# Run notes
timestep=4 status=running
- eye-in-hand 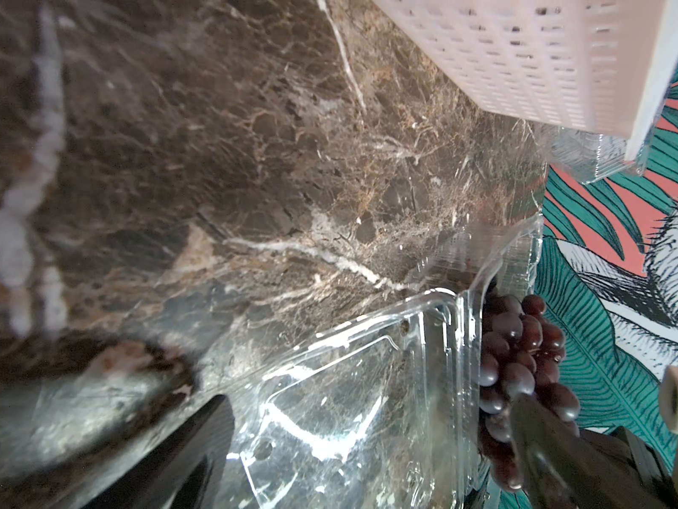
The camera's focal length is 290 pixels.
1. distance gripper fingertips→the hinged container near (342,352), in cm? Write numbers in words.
Six centimetres.
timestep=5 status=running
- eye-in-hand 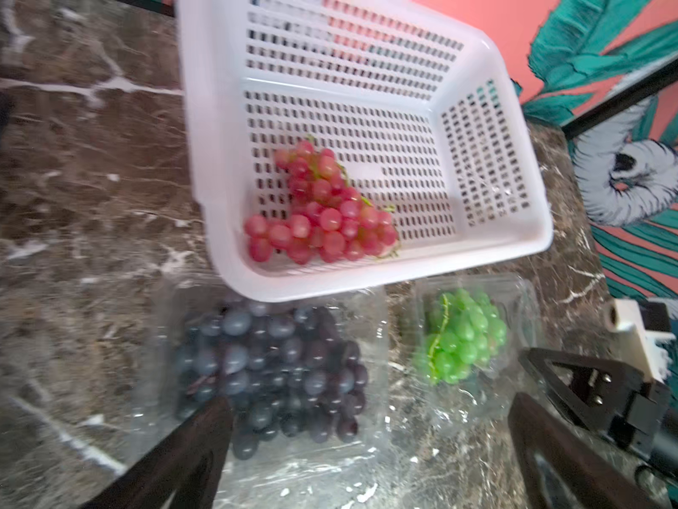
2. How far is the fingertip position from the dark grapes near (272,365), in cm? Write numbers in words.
Thirteen centimetres.
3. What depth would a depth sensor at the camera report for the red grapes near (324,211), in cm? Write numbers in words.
Twenty-four centimetres.
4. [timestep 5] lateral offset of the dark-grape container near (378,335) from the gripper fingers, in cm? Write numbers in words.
One centimetre right.
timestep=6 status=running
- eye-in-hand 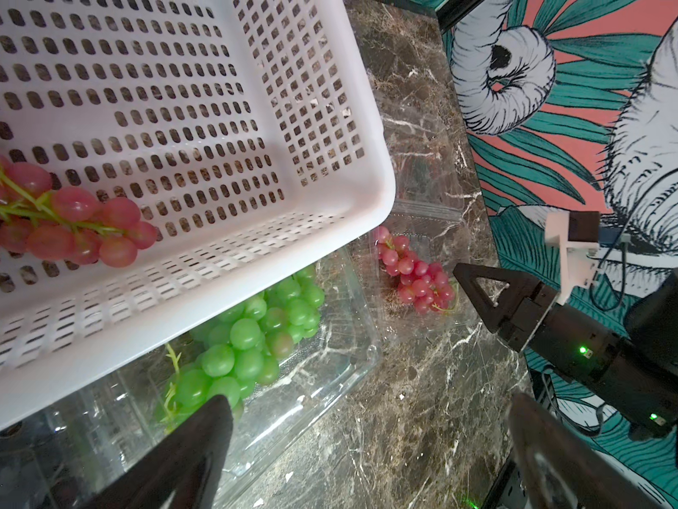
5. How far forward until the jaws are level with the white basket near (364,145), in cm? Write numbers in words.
Eighteen centimetres.
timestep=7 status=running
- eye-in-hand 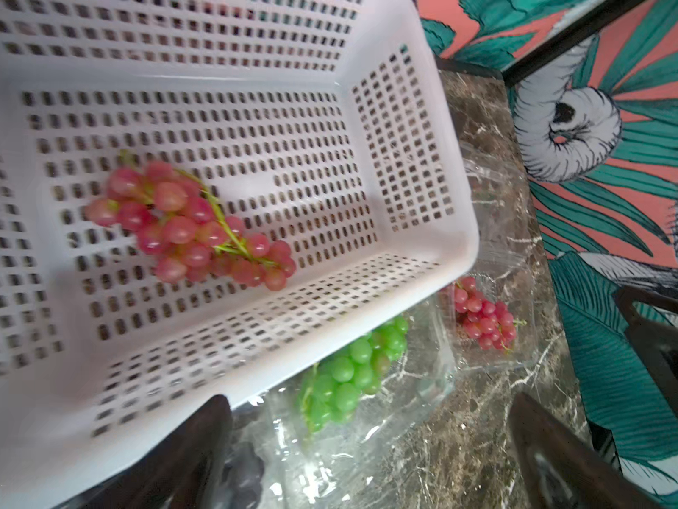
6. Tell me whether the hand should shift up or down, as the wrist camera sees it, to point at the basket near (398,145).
Up.
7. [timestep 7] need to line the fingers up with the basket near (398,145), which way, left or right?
Right.
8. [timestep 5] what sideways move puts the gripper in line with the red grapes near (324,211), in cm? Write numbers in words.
Four centimetres left.
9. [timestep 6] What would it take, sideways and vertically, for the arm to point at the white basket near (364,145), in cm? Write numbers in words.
Zero centimetres left, five centimetres up.
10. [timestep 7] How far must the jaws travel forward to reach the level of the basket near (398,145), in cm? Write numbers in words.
Twenty-six centimetres.
